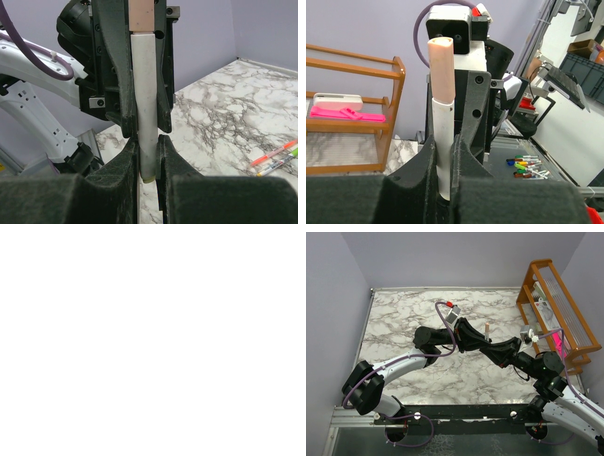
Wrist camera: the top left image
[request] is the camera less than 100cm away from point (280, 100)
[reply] yes
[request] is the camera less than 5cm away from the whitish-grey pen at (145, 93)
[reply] no
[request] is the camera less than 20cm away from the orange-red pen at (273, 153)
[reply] no
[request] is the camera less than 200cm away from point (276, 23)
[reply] yes
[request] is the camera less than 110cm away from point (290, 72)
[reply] yes
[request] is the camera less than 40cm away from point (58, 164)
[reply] no
